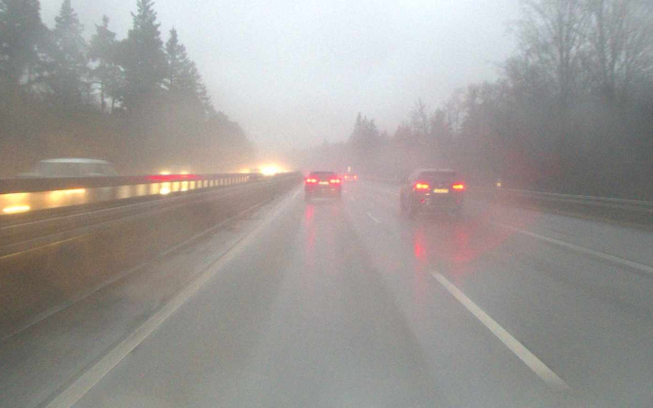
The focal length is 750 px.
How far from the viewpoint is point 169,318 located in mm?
7955

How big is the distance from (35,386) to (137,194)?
10.6 m

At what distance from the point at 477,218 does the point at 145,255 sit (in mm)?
14596

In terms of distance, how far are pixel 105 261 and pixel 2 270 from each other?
5.21 ft

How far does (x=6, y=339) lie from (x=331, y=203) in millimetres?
30274

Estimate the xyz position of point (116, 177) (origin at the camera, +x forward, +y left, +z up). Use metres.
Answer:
(23.03, 6.40, 0.79)

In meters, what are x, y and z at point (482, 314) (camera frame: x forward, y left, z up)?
(8.32, -1.73, -1.16)

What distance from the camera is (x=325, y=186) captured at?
36.5 meters

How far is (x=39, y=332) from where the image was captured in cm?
700

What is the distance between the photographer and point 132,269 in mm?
10900

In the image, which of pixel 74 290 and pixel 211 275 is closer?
pixel 74 290

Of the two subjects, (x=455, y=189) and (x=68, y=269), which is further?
(x=455, y=189)

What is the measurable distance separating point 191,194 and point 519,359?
1704cm

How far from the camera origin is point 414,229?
24369 mm

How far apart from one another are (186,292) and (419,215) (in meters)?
15.6

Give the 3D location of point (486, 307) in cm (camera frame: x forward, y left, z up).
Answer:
(854, -181, -112)

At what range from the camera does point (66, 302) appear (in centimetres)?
804

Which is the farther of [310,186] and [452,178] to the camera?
[310,186]

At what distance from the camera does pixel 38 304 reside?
272 inches

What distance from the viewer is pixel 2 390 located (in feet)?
18.1

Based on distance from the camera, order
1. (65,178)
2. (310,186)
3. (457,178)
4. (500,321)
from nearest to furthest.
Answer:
1. (500,321)
2. (65,178)
3. (457,178)
4. (310,186)

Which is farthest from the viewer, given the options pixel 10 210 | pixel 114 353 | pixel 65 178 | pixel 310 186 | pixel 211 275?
pixel 310 186

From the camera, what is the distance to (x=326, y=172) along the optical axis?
120 feet
